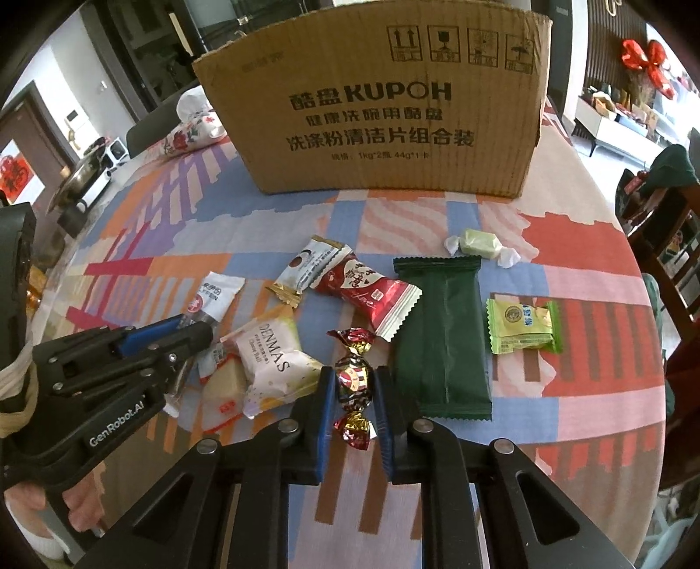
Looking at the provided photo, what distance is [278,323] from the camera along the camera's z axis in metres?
0.143

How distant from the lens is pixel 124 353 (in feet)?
0.382

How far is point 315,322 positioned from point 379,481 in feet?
0.317

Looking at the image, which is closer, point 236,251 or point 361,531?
point 361,531

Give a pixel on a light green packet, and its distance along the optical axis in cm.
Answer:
(523, 321), 12.3 cm

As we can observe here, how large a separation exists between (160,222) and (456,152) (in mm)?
346

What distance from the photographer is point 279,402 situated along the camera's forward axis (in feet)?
0.400

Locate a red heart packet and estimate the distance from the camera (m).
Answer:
(372, 293), 0.133 m

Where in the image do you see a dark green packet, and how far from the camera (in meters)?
(441, 333), 0.130 meters

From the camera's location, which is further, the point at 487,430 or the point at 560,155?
the point at 560,155

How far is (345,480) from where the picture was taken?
0.114 metres

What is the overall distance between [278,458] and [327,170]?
19.9cm

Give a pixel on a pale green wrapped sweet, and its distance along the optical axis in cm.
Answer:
(481, 243), 15.3 cm

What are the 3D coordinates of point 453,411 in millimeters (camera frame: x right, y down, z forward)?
(47, 52, 115)

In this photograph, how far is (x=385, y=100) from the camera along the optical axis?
0.130 metres

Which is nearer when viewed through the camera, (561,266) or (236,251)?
(561,266)

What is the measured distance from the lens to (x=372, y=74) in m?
0.115

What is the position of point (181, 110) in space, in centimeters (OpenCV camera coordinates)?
(-34.2, -37.9, 35.1)

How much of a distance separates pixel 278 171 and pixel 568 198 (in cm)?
25.4

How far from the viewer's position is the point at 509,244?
0.520 ft

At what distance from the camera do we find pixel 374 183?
0.660ft
